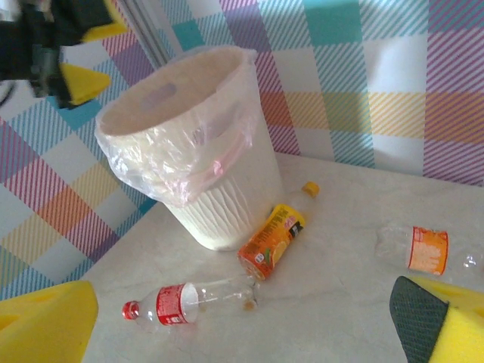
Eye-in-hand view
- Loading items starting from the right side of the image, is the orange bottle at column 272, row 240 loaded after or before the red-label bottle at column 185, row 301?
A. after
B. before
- B
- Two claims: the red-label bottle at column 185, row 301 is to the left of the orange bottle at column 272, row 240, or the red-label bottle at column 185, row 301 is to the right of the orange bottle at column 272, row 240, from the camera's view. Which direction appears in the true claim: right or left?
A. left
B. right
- A
